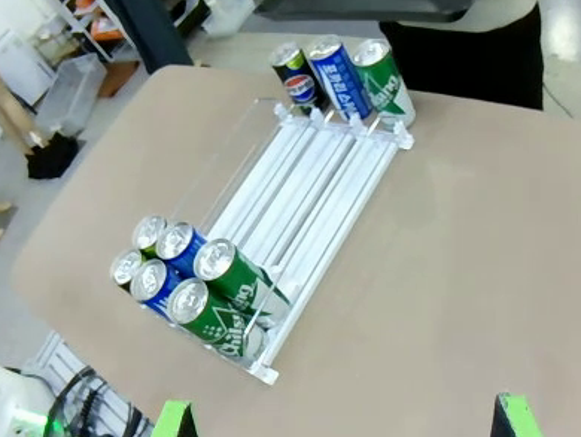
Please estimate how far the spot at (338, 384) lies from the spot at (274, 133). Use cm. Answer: About 44.3 cm apart.
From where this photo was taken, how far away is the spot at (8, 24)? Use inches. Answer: It's roughly 143.9 in from the lens.
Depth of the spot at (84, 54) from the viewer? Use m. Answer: 3.651 m from the camera.
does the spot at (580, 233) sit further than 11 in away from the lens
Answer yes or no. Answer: Yes.
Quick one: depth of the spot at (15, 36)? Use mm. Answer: Approximately 3685 mm.
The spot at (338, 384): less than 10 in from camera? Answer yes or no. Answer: No.
